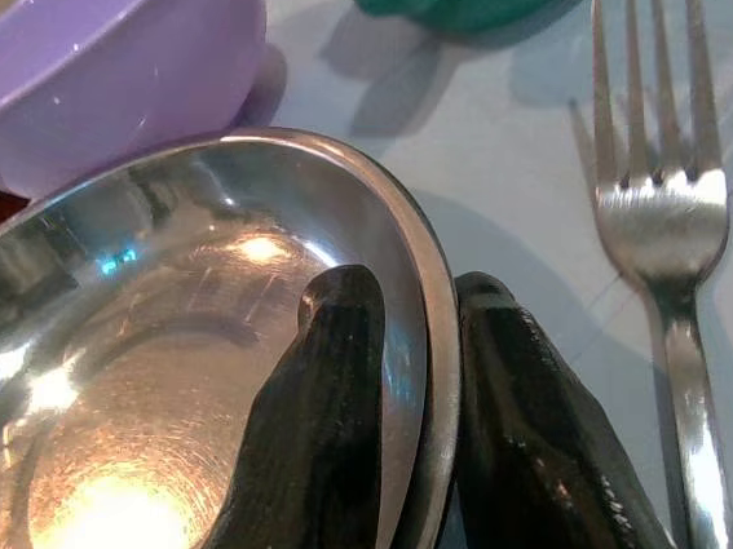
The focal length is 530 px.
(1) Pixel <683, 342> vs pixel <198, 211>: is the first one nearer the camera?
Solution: Yep
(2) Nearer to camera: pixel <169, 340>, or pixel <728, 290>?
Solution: pixel <728, 290>
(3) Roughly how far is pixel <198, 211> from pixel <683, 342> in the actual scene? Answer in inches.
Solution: 5.1
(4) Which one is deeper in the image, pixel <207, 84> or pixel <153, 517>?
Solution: pixel <207, 84>
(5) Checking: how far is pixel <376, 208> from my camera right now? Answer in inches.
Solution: 4.6
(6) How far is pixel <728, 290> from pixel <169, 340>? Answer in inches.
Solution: 5.4
